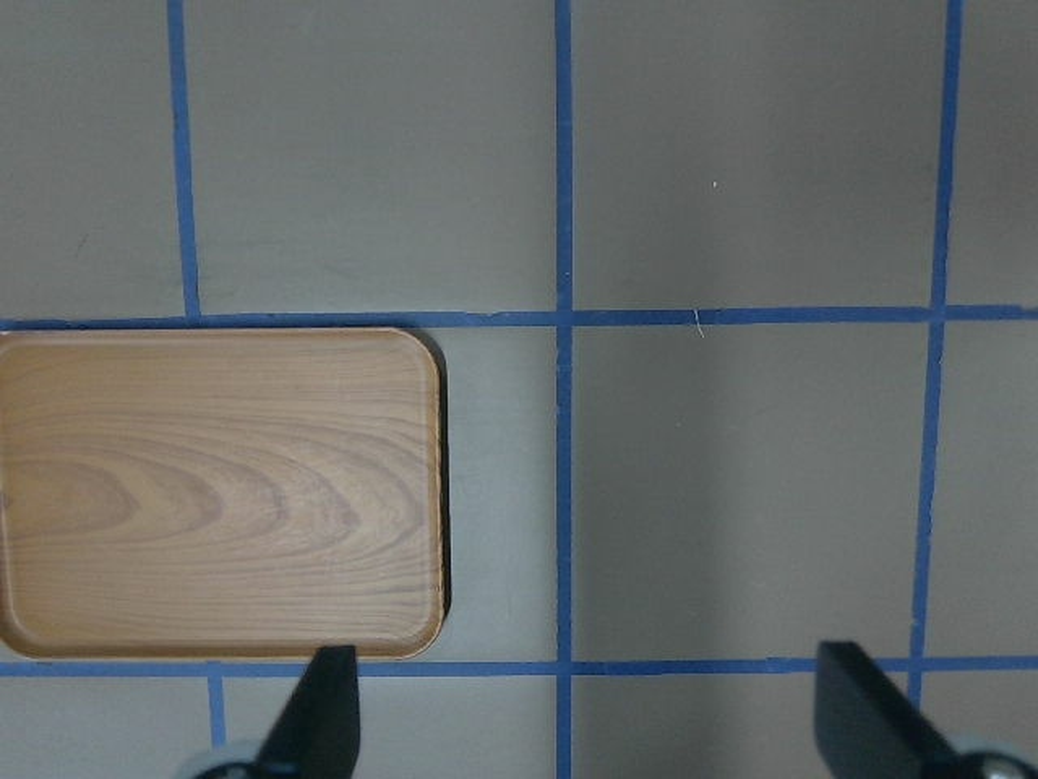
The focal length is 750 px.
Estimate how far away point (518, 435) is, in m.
0.499
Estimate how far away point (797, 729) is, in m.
0.521
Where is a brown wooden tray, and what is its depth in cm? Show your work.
Location: (221, 494)
Edges: (223, 331), (223, 656)
Size in the image = 656 − 331 = 325 px
Physical size ≈ 22.3 cm
Depth = focal length × physical size ÷ size in the image = 750 × 22.3 ÷ 325 = 51.5 cm
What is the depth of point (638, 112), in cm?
47.4
